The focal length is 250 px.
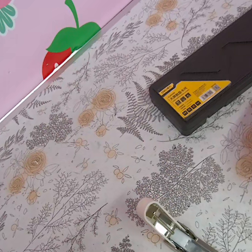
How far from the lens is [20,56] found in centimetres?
48.0

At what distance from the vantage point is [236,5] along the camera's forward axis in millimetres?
467

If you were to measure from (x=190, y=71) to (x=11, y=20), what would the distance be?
0.970 ft

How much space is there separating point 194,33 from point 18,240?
0.41 meters

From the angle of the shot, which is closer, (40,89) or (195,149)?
(195,149)

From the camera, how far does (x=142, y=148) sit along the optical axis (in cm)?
36.7

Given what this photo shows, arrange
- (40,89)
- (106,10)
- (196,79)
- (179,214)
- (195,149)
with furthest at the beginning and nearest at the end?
1. (106,10)
2. (40,89)
3. (196,79)
4. (195,149)
5. (179,214)

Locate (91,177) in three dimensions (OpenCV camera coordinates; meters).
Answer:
(-0.050, 0.073, 0.363)

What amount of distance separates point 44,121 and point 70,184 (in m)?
0.13

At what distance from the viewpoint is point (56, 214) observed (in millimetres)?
346

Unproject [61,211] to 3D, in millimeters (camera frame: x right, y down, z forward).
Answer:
(-91, 115, 346)

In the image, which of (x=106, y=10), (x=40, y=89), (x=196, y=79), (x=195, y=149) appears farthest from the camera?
(x=106, y=10)

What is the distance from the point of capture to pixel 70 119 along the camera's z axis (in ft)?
1.42

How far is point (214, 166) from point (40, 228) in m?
0.25

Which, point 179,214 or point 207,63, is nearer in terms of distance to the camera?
point 179,214

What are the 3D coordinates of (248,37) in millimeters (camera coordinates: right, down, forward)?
(175, -113, 389)

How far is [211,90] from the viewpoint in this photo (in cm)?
35.6

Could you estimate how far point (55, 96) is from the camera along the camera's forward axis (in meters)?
0.47

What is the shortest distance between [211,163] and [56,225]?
224mm

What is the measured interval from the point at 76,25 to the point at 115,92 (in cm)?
17.0

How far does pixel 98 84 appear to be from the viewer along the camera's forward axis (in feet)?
1.50

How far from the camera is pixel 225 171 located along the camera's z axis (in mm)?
317

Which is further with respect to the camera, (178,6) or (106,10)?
(106,10)
